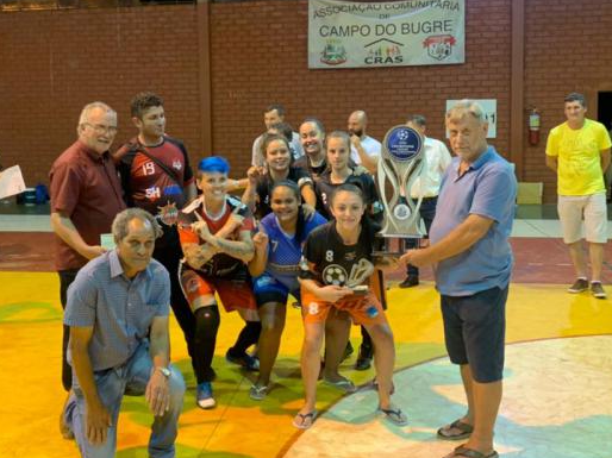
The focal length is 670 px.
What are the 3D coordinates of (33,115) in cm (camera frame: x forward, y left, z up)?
(1456, 608, 252)

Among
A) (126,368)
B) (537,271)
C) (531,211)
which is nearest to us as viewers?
(126,368)

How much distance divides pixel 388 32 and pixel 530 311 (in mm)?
8456

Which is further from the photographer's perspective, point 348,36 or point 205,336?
point 348,36

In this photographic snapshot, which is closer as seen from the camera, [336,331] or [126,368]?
[126,368]

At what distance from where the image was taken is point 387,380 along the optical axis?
4.16 metres

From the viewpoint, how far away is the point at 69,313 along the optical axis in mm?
3213

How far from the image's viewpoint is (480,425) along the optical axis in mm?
3589

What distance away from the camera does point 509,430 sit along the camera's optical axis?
401 cm

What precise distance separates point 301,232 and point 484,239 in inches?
56.5

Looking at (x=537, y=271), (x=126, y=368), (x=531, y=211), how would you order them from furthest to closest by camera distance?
(x=531, y=211) → (x=537, y=271) → (x=126, y=368)

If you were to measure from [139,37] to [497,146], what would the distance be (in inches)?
307

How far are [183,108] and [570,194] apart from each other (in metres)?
9.31

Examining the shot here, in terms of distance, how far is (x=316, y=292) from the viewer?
13.0 ft

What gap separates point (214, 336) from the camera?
4277 millimetres

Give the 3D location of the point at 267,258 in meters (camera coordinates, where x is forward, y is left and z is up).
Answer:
(4.39, 0.25, -0.19)

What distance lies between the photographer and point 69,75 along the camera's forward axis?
14357 millimetres

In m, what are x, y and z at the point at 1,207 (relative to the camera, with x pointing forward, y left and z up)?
(14.14, 6.56, 0.45)

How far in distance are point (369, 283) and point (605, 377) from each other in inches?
70.5

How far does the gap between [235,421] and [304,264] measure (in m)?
1.02

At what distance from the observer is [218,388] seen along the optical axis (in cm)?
461

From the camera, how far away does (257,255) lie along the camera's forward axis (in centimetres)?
423

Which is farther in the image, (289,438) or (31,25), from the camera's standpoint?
(31,25)
